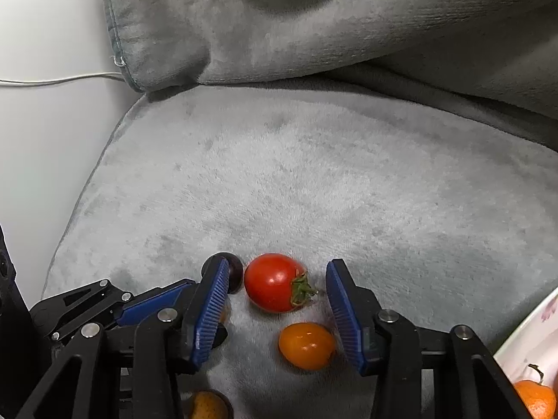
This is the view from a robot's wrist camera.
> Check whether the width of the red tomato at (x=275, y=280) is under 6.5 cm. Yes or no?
Yes.
